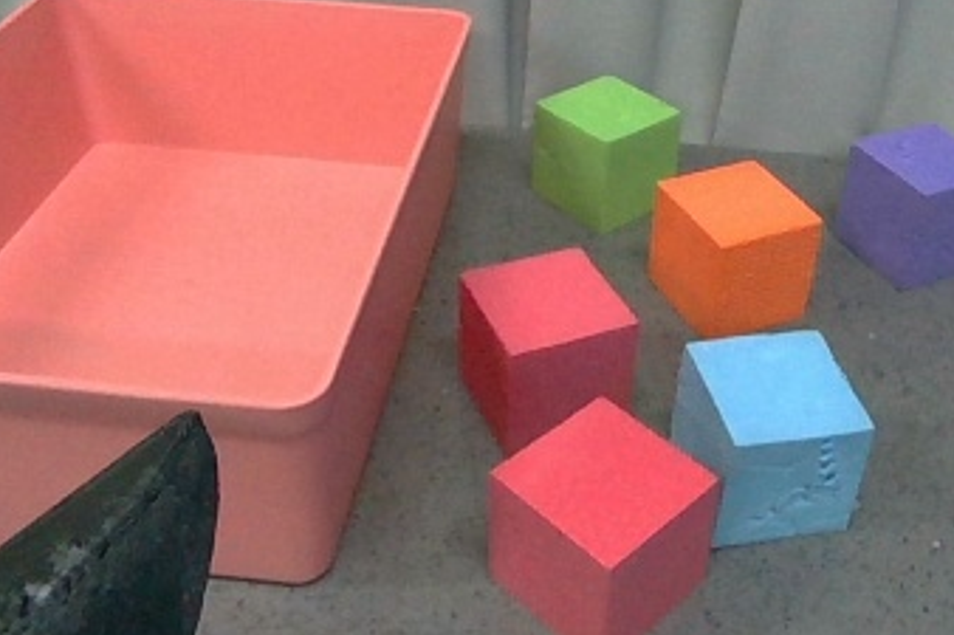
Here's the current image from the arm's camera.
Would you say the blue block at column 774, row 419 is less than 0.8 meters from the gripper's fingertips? yes
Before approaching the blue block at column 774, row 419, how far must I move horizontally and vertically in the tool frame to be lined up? right: 0.068 meters, then down: 0.201 meters
